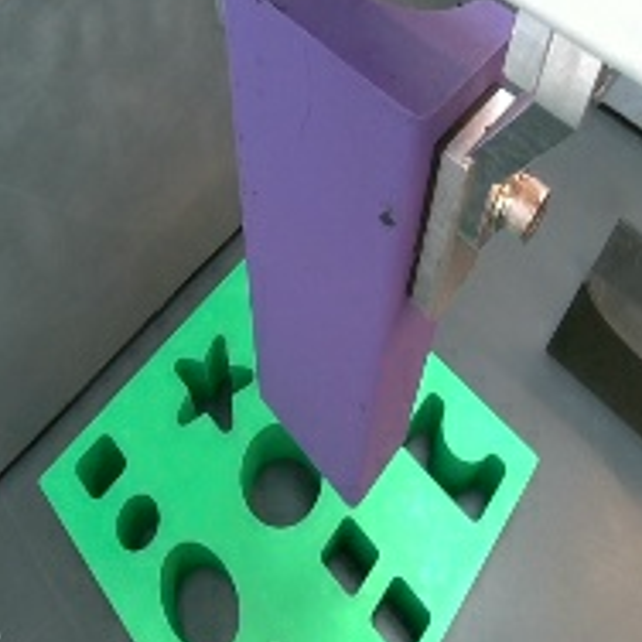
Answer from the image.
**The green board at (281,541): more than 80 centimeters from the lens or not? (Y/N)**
N

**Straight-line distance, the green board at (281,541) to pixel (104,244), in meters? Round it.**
Somewhere around 0.21 meters.

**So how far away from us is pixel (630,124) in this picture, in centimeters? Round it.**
Looks like 54 centimeters.

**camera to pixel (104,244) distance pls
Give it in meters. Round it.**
Close to 0.40 meters.

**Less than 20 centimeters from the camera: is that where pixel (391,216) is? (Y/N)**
Y

